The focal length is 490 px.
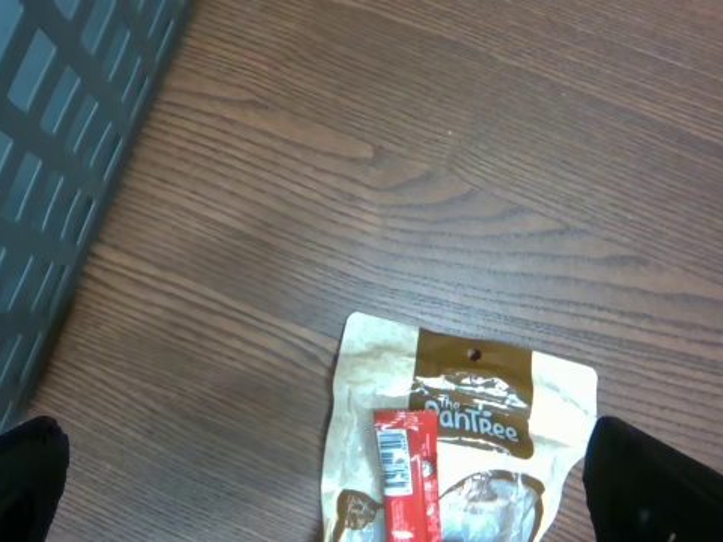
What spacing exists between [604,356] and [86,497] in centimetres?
32.1

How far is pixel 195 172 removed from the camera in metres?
0.297

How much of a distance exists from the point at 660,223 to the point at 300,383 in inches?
9.88

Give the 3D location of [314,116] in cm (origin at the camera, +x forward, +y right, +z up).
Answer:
(31.1, -3.1, 9.8)

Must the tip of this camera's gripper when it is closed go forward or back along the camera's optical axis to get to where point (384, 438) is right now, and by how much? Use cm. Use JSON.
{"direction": "forward", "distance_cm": 16.6}

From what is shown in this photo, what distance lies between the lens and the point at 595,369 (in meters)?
0.312

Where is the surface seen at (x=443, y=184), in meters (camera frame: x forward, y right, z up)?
(0.315, 0.051, 0.055)

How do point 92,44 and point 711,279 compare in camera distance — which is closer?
point 92,44

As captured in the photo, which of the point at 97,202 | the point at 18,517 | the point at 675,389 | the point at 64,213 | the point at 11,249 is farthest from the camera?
the point at 675,389

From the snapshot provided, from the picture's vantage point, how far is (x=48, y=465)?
8.2cm

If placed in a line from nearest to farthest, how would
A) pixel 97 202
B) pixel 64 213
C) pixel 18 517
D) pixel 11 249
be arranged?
pixel 18 517 < pixel 11 249 < pixel 64 213 < pixel 97 202

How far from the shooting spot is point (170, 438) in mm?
277

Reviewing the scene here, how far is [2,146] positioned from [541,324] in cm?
29.1

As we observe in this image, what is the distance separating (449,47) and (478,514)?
286 millimetres

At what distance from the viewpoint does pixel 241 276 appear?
0.960 ft

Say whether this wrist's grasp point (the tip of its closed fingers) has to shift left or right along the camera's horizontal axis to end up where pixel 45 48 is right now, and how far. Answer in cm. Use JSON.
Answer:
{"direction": "left", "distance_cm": 10.5}

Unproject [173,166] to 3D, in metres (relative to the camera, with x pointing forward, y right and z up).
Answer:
(0.295, -0.117, 0.065)

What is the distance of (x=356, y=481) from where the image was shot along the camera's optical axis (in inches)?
10.83

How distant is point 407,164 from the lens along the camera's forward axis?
1.030 ft

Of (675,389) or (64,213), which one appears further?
(675,389)

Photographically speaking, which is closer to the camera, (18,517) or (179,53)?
(18,517)

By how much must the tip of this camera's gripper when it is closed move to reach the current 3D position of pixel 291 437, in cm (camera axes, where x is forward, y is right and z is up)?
(19.0, -3.2, -6.4)

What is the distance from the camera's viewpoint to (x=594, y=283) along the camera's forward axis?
319mm

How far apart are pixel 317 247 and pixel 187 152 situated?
101 mm

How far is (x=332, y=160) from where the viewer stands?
0.308 metres

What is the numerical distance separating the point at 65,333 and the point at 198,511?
0.131 metres

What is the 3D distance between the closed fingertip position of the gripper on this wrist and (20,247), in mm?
173
